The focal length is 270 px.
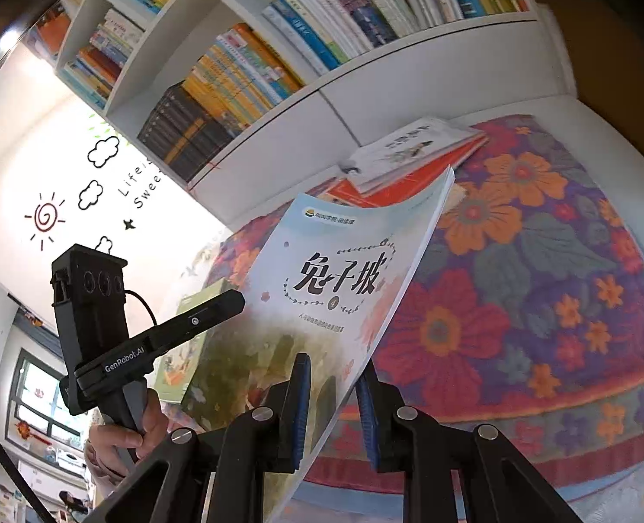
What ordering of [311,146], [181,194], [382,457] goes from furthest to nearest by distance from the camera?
1. [181,194]
2. [311,146]
3. [382,457]

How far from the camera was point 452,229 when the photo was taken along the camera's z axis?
0.882 feet

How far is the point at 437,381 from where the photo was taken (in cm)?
18.6

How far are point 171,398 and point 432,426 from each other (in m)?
0.435

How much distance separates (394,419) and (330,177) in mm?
537

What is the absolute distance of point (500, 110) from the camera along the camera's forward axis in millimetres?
362

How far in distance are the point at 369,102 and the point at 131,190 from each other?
1.836 m

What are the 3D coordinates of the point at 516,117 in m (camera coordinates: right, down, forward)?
(0.319, -0.256, 0.314)

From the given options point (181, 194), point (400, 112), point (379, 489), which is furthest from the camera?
point (181, 194)

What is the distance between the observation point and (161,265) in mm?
1616

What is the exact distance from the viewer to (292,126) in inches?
20.94

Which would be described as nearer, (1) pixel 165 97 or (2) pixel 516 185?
(2) pixel 516 185

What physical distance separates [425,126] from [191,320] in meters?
0.478

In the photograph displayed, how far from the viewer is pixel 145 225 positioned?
1.586 m

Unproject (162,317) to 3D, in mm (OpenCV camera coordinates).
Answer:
(-512, 166, 740)

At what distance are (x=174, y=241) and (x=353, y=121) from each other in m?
1.679

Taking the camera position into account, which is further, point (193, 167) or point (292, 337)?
point (193, 167)

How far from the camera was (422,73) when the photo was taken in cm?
38.8

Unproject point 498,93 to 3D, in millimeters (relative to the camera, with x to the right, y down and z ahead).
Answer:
(336, -342, 362)

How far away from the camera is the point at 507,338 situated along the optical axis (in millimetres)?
169

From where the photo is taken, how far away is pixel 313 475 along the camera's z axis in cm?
18.8

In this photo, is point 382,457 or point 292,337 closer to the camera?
point 382,457

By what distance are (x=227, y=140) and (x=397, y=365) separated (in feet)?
2.090
